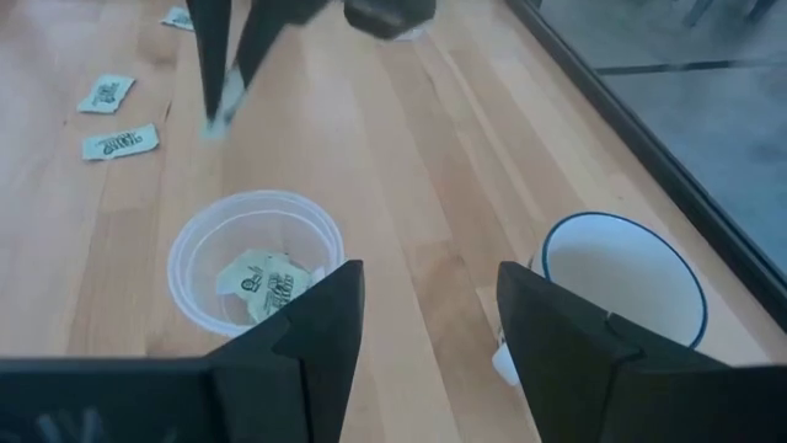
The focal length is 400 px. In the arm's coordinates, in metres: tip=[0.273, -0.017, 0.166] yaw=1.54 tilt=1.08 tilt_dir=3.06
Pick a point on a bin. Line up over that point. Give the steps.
Bin: at (256, 257)
Going straight down, the gripper lands at: (382, 439)
Error right in the image ≈ -0.095 m
Error up in the image ≈ 0.111 m
Image right, in the arm's axes = (cos(yaw), sin(yaw)) = (cos(1.54), sin(1.54)) = (0.031, 1.000)
Image up, in the arm's axes = (-sin(yaw), cos(yaw)) = (-1.000, 0.031)
Move = error right · image right + error up · image up = -0.095 · (0.031, 1.000) + 0.111 · (-1.000, 0.031) = (-0.114, -0.092) m
New position = tip + move = (0.273, -0.017) + (-0.114, -0.092) = (0.159, -0.109) m
Length of the move = √((-0.114)² + (-0.092)²) = 0.146 m
Lined up to begin with (within 0.02 m)? 0.146 ≥ 0.02, so no
